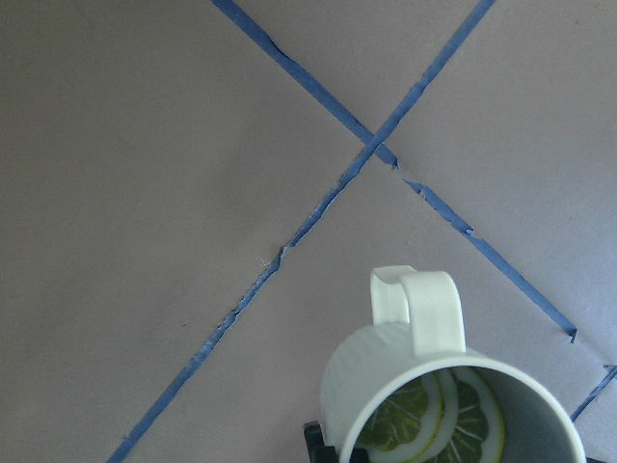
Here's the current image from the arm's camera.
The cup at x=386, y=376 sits 15 cm from the camera.
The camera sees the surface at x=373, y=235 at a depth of 37 cm.
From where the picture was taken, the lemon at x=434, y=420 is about 19 cm away.
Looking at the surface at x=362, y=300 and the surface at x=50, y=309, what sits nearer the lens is the surface at x=50, y=309.
